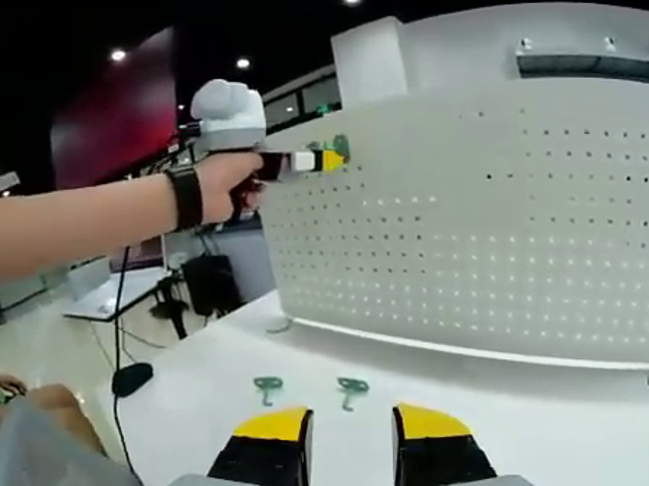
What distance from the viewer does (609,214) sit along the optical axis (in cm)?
23.0

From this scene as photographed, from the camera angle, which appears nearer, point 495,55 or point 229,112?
point 229,112

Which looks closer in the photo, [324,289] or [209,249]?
[324,289]

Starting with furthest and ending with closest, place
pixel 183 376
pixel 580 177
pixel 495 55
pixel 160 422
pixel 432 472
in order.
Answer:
pixel 495 55, pixel 183 376, pixel 160 422, pixel 580 177, pixel 432 472

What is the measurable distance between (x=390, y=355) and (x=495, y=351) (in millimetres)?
162

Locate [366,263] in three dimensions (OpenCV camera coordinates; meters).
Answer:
(0.065, 0.032, 0.468)

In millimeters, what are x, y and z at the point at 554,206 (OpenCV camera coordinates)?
(261, -48, 274)

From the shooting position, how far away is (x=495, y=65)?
205.0 cm

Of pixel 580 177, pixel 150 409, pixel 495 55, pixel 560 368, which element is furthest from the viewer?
pixel 495 55

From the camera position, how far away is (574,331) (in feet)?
0.93

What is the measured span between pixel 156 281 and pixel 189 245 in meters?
2.73

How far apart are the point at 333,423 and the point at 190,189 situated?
11.85 inches

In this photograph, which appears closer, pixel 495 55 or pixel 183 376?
pixel 183 376

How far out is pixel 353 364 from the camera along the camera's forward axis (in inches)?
17.22

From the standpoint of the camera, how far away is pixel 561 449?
18.0cm

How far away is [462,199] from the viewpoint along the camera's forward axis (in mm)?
348

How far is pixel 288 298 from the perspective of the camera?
61.5cm

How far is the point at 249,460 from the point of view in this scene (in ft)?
0.20

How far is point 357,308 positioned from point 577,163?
0.40m

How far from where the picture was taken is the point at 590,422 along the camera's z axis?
190mm

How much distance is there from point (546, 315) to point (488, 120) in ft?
0.85

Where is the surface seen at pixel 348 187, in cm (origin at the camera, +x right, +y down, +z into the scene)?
(3.6, -8.4, 45.3)

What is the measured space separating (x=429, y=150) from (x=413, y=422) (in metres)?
0.34
